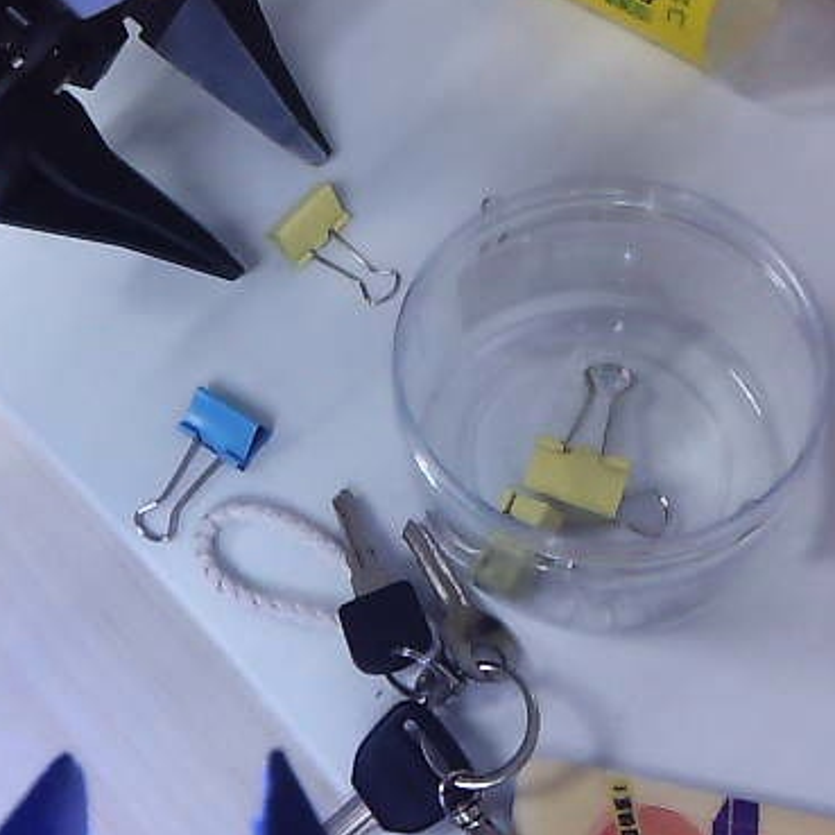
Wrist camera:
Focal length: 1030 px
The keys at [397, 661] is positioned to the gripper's right.
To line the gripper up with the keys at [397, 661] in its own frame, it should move 1 in right and 5 in down.
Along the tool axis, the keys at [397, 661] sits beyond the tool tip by 5 in.
